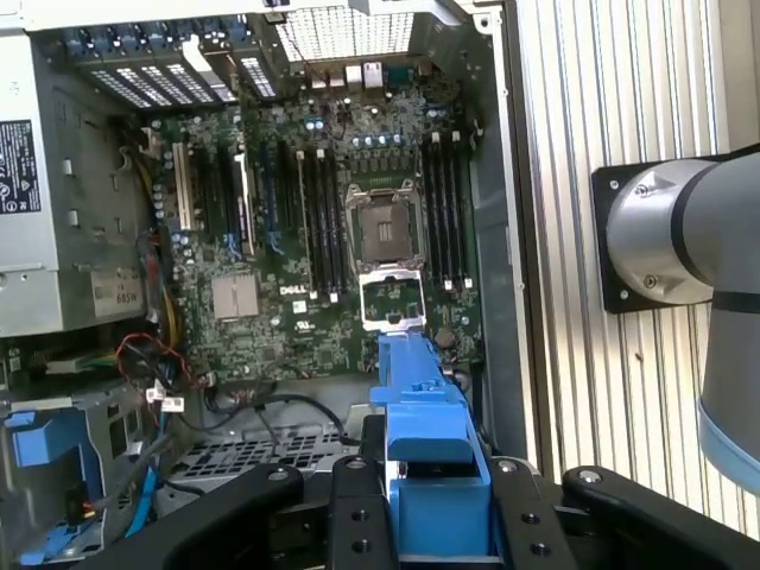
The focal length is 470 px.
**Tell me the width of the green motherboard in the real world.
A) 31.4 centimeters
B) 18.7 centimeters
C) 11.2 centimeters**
A

